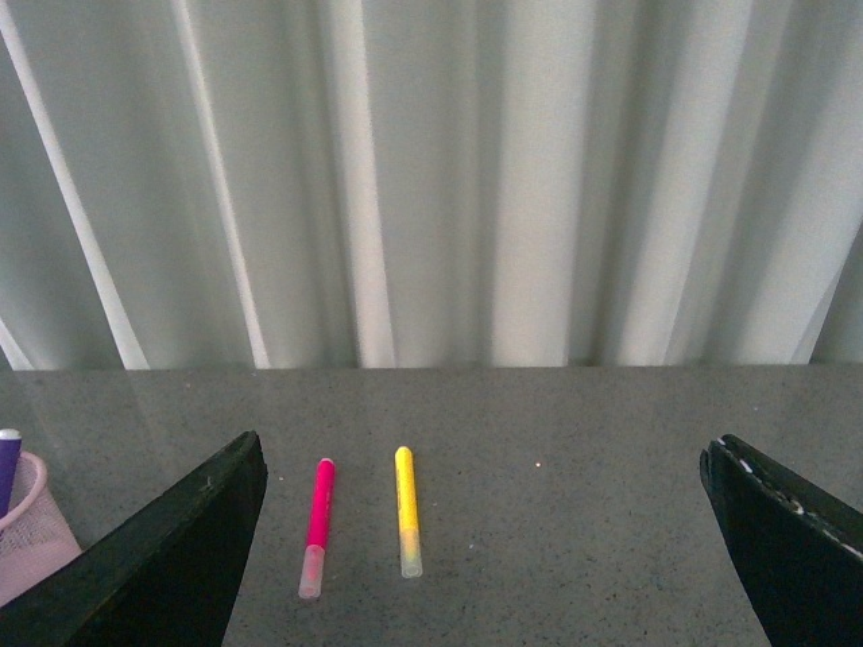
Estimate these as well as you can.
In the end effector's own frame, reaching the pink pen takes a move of 10.0 cm to the left, 28.2 cm down and 22.1 cm forward.
